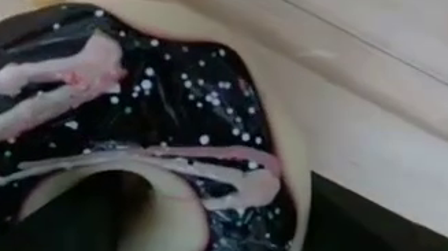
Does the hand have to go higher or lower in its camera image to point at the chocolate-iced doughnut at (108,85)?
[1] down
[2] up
2
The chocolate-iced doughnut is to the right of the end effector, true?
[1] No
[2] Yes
1
